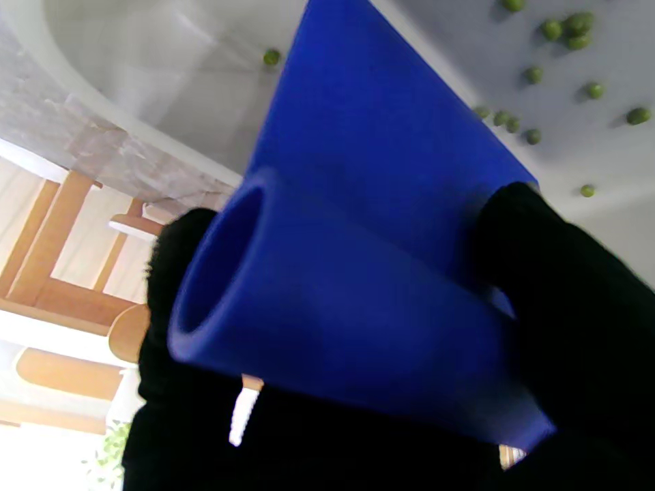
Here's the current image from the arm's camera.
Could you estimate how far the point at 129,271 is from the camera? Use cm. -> 31.9 centimeters
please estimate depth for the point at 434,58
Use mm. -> 116 millimeters
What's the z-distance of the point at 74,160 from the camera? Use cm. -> 28.8 centimeters
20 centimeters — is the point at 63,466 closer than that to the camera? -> No
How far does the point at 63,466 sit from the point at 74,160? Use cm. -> 20.7 centimeters
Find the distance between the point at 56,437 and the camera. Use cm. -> 25.0 centimeters
